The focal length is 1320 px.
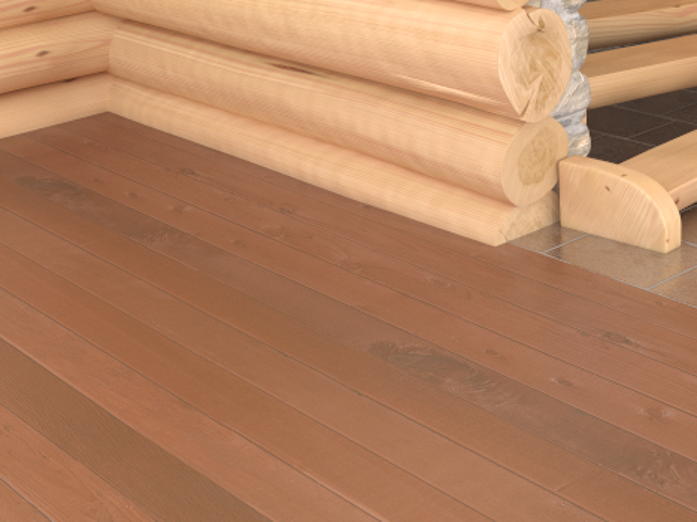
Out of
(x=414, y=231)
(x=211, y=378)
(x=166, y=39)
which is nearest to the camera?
(x=211, y=378)

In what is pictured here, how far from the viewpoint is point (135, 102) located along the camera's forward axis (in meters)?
7.12

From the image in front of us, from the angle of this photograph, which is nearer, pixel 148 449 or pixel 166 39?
pixel 148 449

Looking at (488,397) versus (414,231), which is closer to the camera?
(488,397)

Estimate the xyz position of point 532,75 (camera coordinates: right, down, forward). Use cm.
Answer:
(67, -68, 480)

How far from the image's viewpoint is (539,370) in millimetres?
4052

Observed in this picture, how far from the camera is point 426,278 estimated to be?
481 cm

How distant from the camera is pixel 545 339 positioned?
4.25 metres

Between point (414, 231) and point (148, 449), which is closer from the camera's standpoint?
point (148, 449)

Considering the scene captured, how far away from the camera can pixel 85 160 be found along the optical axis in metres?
6.52

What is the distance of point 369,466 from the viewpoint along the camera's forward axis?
143 inches

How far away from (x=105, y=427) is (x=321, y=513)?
2.86ft

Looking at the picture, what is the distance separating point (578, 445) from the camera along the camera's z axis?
3616 mm

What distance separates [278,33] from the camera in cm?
582

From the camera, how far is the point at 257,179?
237 inches

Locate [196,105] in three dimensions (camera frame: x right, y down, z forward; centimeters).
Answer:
(-75, -78, 675)

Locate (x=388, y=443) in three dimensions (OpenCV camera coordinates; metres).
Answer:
(0.11, 0.52, 3.73)

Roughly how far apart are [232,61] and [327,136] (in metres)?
0.81

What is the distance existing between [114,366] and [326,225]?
131 cm

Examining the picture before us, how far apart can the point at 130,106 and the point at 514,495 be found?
4.28 m

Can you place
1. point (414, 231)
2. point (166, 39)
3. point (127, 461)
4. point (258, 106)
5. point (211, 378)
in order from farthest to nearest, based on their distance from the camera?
point (166, 39), point (258, 106), point (414, 231), point (211, 378), point (127, 461)

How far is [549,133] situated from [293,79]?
4.73 feet

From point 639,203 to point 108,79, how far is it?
3.56 meters
